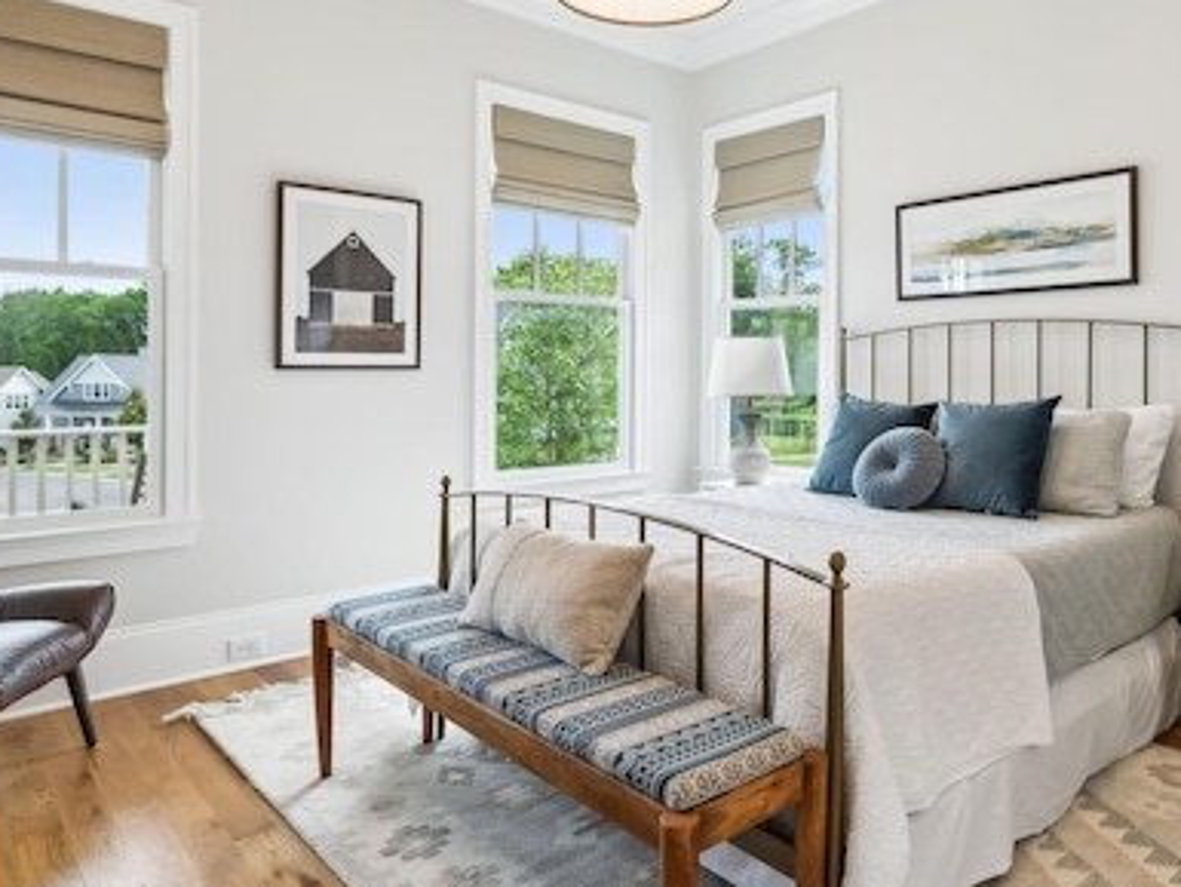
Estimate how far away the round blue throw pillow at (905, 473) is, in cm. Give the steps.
Endpoints: (852, 469), (946, 469)
Actual span ≈ 33.2 cm
Span in the image = 946 − 852 = 94 px
Focal length ≈ 900 px
Depth = focal length × actual span ÷ span in the image = 900 × 33.2 ÷ 94 = 317.9 cm
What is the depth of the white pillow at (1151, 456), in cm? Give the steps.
Endpoints: (1152, 404), (1142, 509)
Actual span ≈ 37.2 cm
Span in the image = √((1152 − 1142)² + (509 − 404)²) = 105 px
Depth = focal length × actual span ÷ span in the image = 900 × 37.2 ÷ 105 = 318.9 cm
